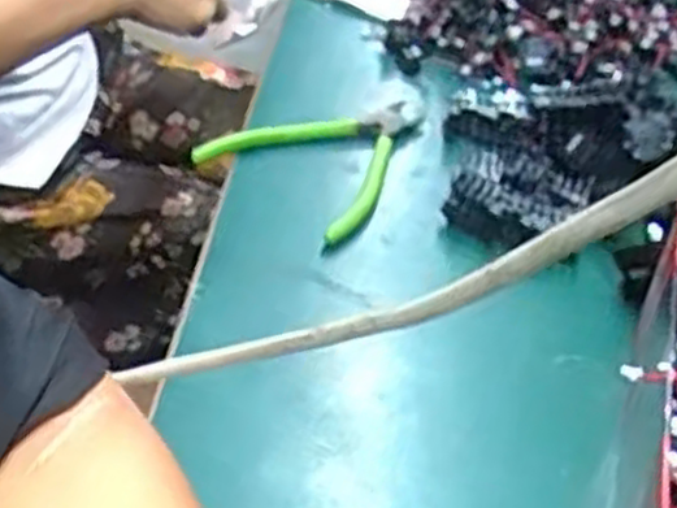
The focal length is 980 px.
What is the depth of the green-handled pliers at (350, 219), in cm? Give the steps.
Edges: (189, 159), (420, 116)
True size across the view ≈ 14.0 cm
Apparent size = √((420 − 189)² + (159 − 116)²) = 235 px
Distance from the camera = focal length × true size / apparent size = 980 × 14.0 / 235 = 58.4 cm
